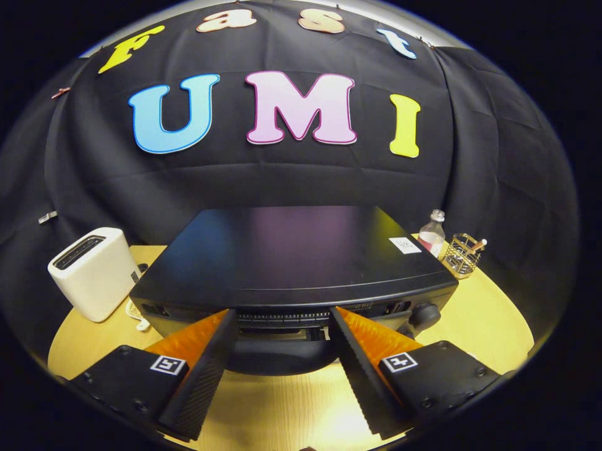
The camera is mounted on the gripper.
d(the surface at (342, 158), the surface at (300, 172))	16.3 cm
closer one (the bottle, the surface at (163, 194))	the bottle
